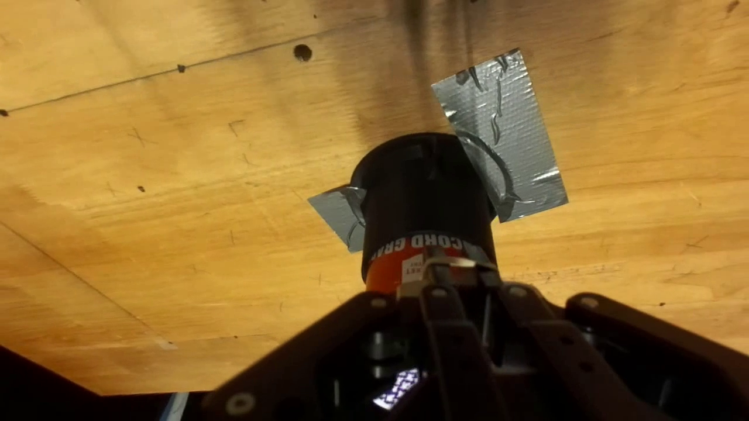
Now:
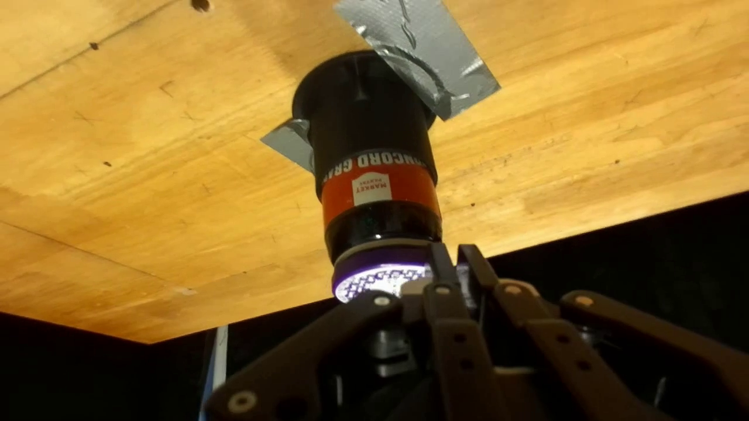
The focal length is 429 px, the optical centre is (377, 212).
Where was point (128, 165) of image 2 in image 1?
[162, 195]
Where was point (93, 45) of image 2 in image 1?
[180, 68]
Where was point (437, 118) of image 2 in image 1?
[496, 218]
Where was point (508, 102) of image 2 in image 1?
[570, 218]
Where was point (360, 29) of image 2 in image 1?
[449, 113]
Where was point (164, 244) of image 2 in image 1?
[163, 287]
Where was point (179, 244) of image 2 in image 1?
[179, 290]
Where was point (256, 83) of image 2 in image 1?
[326, 142]
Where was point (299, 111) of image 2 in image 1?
[359, 179]
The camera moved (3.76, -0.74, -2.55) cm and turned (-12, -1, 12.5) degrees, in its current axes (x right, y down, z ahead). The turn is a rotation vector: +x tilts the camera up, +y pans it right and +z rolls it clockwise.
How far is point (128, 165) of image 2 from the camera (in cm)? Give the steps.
Same point in image 1: (162, 195)
Lens distortion: small
With the camera's turn undone = (162, 195) rotated by (12, 1, -12.5) degrees = (159, 152)
Parallax in x = 159 - 128 = 31 px
Pixels from centre = 159 - 377 = -218 px
Depth = (focal length · move right - pixels from centre · move ahead) / parallax = (429 · 3.76 - (-218) · (-2.55)) / 31 = (1613.04 - 555.9) / 31 = 1057.14 / 31 = 34.1 cm
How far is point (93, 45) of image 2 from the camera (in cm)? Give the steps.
Same point in image 1: (180, 68)
Lens distortion: small
With the camera's turn undone = (180, 68) rotated by (12, 1, -12.5) degrees = (134, 13)
Parallax in x = 134 - 93 = 41 px
Pixels from centre = 134 - 377 = -243 px
Depth = (focal length · move right - pixels from centre · move ahead) / parallax = (429 · 3.76 - (-243) · (-2.55)) / 41 = (1613.04 - 619.65) / 41 = 993.39 / 41 = 24.2 cm
